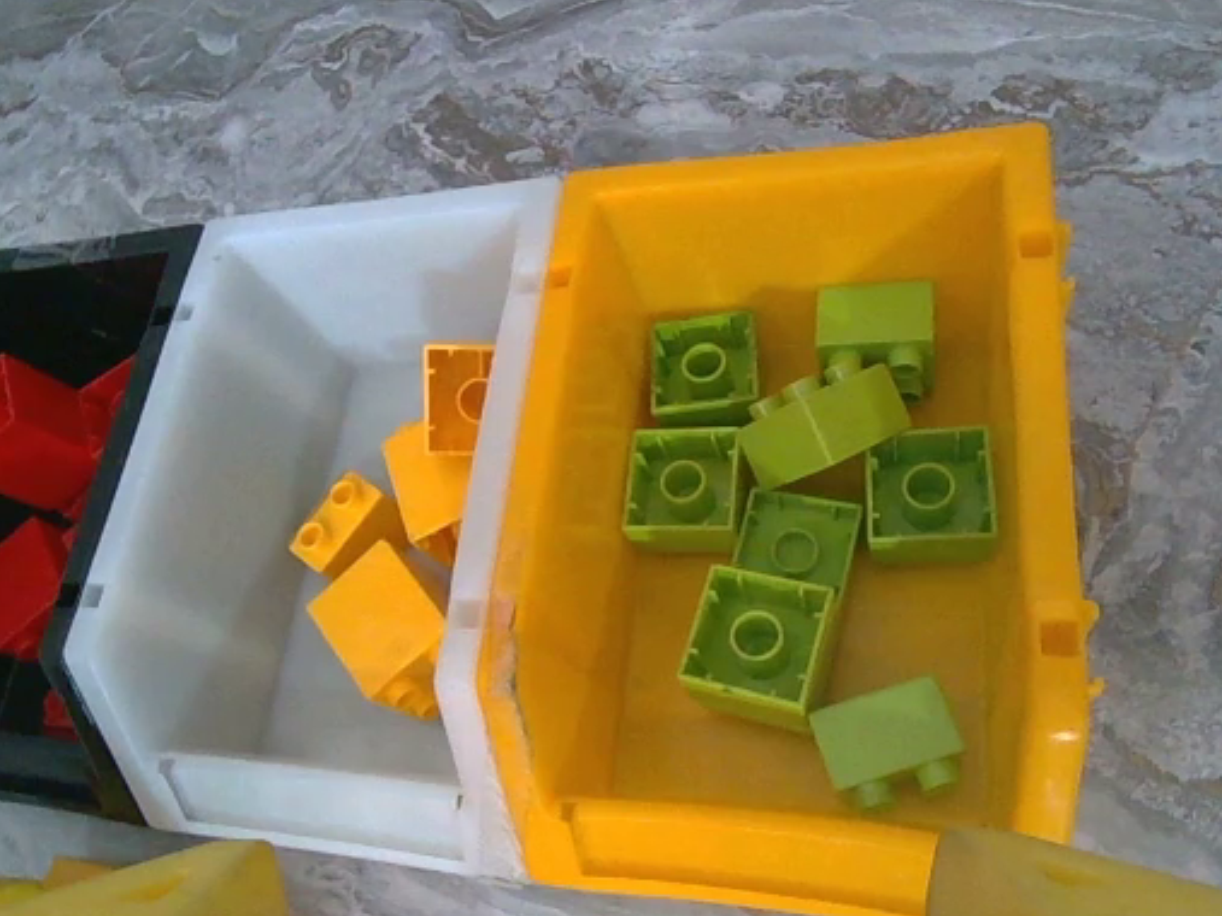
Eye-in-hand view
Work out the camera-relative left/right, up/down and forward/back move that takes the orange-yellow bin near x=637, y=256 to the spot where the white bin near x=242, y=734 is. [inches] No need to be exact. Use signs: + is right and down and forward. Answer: -5, 6, 1
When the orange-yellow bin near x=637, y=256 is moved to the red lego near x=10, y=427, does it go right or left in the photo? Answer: left
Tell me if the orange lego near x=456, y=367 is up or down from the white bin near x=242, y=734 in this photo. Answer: up
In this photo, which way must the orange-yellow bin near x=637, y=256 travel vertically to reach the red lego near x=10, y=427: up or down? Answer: down
